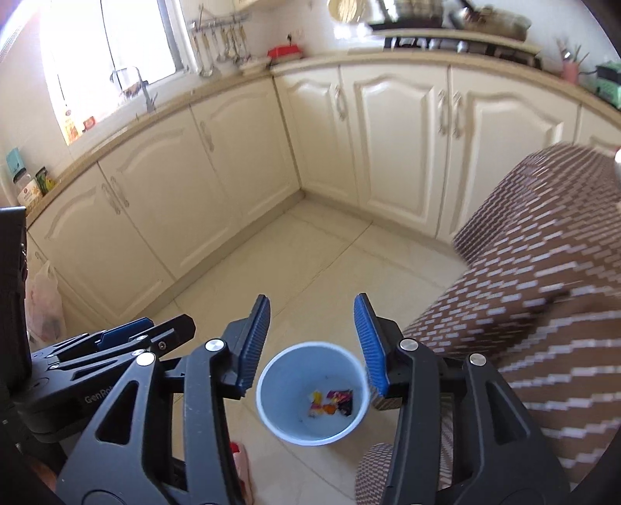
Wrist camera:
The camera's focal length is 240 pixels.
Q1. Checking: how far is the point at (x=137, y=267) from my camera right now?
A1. 0.835 m.

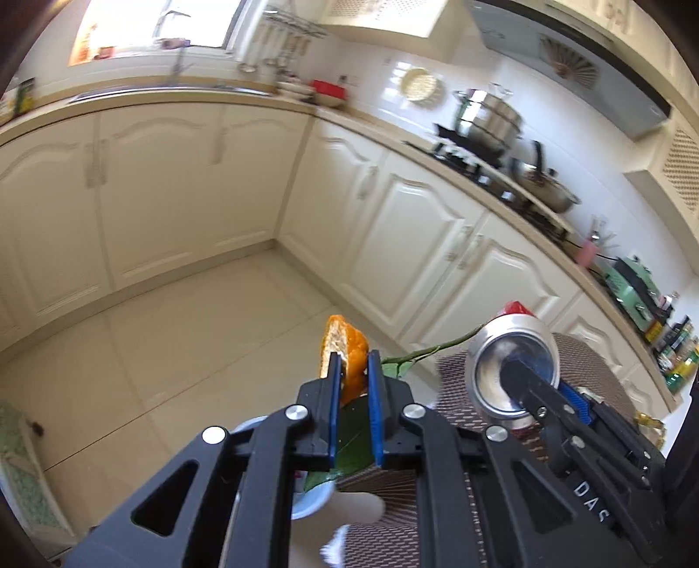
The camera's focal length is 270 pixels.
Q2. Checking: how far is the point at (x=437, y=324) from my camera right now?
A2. 0.981 m.

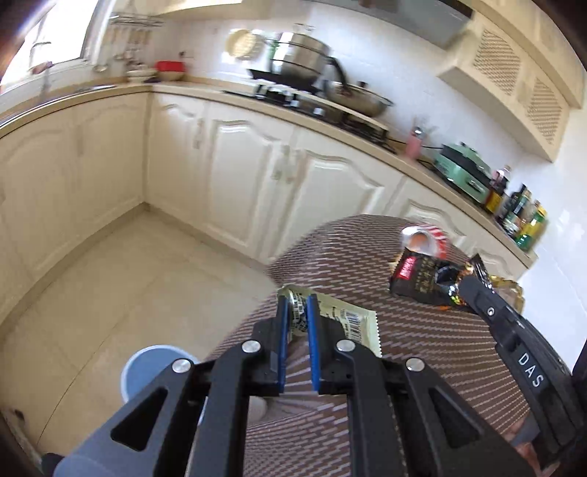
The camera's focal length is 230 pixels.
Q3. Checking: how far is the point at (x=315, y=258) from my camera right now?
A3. 0.276 m.

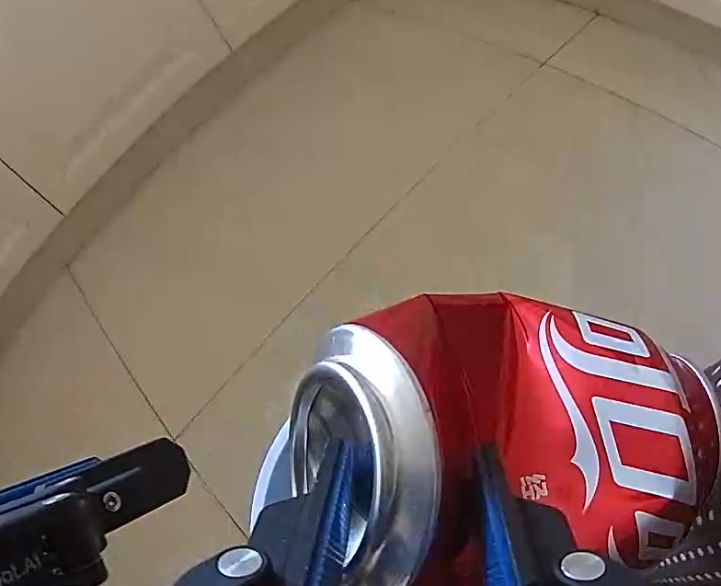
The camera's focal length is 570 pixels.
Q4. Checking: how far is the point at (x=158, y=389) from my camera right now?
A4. 0.772 m.

